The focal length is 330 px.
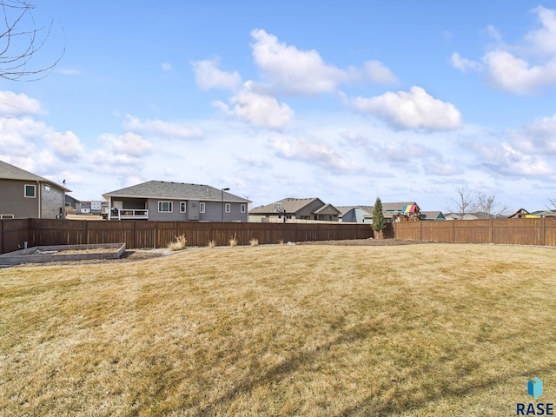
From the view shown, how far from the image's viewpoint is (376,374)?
4539 mm

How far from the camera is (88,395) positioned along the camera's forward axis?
4125mm

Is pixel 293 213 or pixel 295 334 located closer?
pixel 295 334

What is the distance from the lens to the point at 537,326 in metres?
6.26

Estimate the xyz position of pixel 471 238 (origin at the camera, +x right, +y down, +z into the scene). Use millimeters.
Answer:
(13547, 2101, 23438)

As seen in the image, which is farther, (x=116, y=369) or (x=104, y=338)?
(x=104, y=338)

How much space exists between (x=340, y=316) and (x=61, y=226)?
1735 centimetres

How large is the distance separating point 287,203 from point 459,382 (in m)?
54.1

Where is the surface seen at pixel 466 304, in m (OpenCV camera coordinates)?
(4.14, 2.11, 7.36)

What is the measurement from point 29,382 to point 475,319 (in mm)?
7420

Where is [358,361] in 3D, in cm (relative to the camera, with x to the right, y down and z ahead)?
(117, 223, 486)

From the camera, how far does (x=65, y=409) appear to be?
3893mm

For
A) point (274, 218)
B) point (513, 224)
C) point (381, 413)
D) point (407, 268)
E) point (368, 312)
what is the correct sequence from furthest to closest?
point (274, 218) → point (513, 224) → point (407, 268) → point (368, 312) → point (381, 413)

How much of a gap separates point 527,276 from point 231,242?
1450 centimetres

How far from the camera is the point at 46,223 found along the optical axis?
17969 millimetres

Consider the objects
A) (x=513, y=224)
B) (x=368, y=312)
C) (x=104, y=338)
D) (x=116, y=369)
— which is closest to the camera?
(x=116, y=369)

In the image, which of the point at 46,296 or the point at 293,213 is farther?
the point at 293,213

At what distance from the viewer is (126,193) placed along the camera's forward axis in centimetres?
3469

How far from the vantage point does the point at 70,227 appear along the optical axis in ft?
59.3

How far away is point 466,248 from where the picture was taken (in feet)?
57.6

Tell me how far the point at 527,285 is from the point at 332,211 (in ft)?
163

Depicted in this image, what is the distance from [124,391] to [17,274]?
26.5 feet

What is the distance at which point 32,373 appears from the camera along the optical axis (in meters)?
4.61
